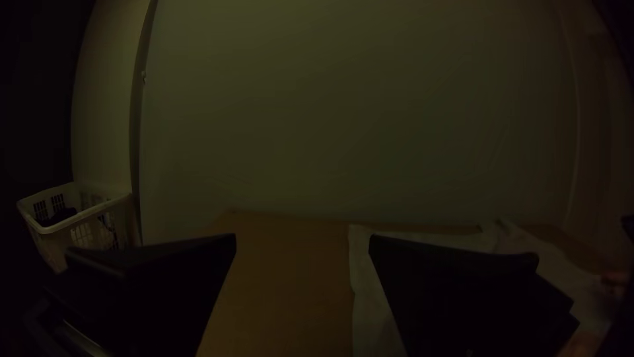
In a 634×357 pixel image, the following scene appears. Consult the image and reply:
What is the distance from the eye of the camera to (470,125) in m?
0.503

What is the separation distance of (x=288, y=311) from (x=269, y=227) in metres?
0.253

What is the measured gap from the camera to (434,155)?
21.04 inches

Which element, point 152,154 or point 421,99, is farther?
point 152,154

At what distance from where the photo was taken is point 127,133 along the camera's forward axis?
0.621m

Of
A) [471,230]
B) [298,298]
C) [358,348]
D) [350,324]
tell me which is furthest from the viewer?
[471,230]

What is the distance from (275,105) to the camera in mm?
549

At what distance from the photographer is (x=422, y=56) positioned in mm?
477

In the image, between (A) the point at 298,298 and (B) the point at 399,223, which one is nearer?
(A) the point at 298,298

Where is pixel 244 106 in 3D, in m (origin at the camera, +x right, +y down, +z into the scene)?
(-0.150, -0.193, 0.557)

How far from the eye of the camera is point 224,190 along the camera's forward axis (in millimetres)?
610

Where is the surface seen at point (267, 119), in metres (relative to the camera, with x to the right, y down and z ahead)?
(-0.090, -0.155, 0.559)

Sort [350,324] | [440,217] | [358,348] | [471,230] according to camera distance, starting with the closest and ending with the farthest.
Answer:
[358,348], [350,324], [471,230], [440,217]

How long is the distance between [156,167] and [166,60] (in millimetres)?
345

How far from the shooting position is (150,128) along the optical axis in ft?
1.956

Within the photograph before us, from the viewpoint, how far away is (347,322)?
227mm

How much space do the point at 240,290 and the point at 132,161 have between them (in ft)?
2.155

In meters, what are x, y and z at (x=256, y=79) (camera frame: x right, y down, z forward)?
(-0.119, -0.261, 0.539)

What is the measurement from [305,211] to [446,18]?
710mm

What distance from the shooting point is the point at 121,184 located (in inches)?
26.34

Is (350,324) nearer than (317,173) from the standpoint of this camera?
Yes

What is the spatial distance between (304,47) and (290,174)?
332 millimetres

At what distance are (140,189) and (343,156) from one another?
675 millimetres
